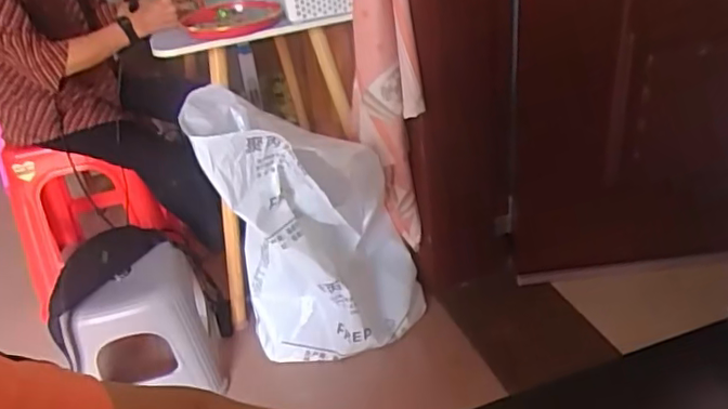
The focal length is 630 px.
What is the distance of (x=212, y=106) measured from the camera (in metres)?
1.236

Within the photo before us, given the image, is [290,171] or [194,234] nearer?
[290,171]

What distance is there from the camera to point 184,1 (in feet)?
4.766

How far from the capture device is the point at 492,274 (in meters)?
1.658

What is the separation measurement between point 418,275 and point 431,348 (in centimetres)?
22.2

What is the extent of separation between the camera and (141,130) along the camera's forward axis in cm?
146.3

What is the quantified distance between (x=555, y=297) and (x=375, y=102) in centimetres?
76.7

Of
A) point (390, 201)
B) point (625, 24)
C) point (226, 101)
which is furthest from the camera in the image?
point (390, 201)

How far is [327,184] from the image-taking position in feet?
4.218

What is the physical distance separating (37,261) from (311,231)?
2.307ft

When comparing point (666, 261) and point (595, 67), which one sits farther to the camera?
point (666, 261)

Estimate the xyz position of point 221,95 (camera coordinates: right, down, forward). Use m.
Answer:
(-0.278, -0.212, 1.233)

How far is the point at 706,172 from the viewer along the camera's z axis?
1.474 m

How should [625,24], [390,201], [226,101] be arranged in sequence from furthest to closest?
[390,201], [625,24], [226,101]

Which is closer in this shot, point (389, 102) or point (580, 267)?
point (389, 102)

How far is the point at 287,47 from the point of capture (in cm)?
220.4

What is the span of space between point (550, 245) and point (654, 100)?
43.6cm

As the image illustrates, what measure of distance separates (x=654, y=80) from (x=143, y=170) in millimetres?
1187

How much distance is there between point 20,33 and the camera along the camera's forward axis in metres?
1.243

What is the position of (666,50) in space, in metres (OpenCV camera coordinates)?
(0.661, -0.337, 1.380)

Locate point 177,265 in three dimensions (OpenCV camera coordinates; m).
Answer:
(-0.412, 0.135, 1.393)

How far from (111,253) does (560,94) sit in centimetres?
106.7

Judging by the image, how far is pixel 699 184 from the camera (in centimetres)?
149.1
